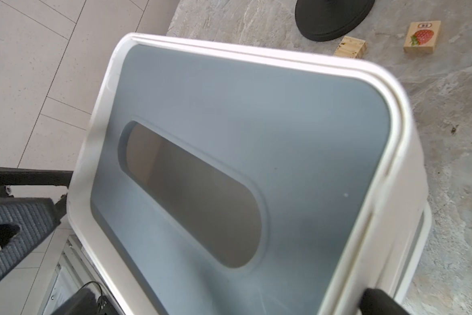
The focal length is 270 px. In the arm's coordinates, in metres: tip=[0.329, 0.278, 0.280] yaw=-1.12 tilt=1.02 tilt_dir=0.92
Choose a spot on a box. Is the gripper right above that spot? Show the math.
Box: at (251, 55)
Spot straight below the gripper: (256, 297)
Error right in the picture: about 0.012 m
Error up in the picture: about 0.092 m
Picture right, in the arm's axes = (cos(yaw), sin(yaw)) = (cos(-1.12), sin(-1.12)) = (0.436, -0.900)
Picture up, in the arm's axes = (-sin(yaw), cos(yaw)) = (0.900, 0.436)
Move = error right * picture right + error up * picture up = 0.012 * (0.436, -0.900) + 0.092 * (0.900, 0.436) = (0.088, 0.029) m
New position = tip + move = (0.329, 0.278) + (0.088, 0.029) = (0.417, 0.307) m
Distance to move = sqrt(0.088^2 + 0.029^2) = 0.093 m
Lined up (within 0.02 m)? 0.093 >= 0.02, so no
